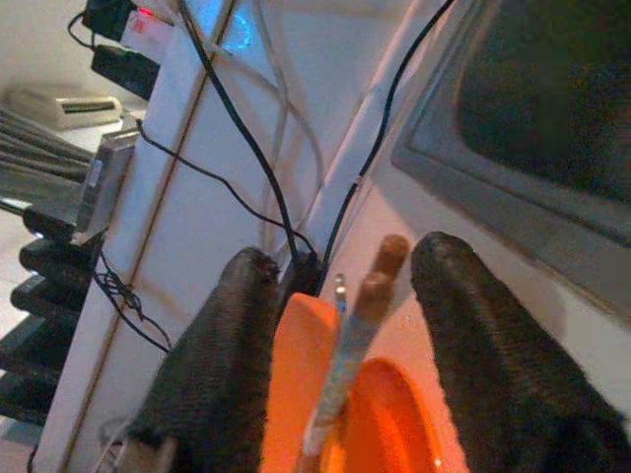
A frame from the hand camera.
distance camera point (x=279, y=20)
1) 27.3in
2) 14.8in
2
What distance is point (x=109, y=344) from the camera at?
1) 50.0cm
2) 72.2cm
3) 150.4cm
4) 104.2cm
1
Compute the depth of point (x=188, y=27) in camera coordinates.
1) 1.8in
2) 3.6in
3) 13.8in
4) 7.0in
3
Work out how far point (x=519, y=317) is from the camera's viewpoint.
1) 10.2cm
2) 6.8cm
2
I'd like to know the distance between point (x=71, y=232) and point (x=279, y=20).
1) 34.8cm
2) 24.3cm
1
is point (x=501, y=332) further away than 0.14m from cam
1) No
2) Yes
1
